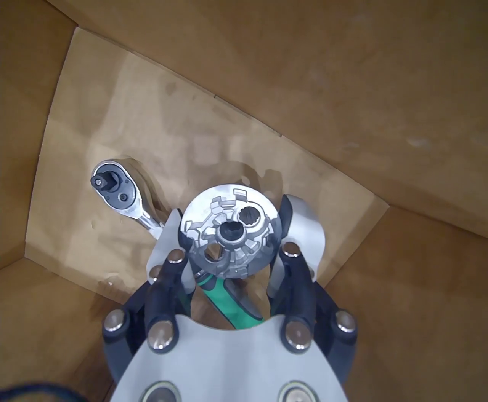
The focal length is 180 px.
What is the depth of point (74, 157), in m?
0.145
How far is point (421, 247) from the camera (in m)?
0.117
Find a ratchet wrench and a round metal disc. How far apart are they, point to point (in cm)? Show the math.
Ratchet wrench: pixel (113, 187), depth: about 13.1 cm
Round metal disc: pixel (244, 201), depth: about 9.9 cm
Difference in the image plane: about 9.4 cm
Depth difference = 13.1 - 9.9 = 3.2 cm
Straight-line distance = sqrt(difference in the image plane^2 + depth difference^2) = sqrt(9.4^2 + 3.2^2) = 9.9 cm
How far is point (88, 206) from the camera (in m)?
0.159
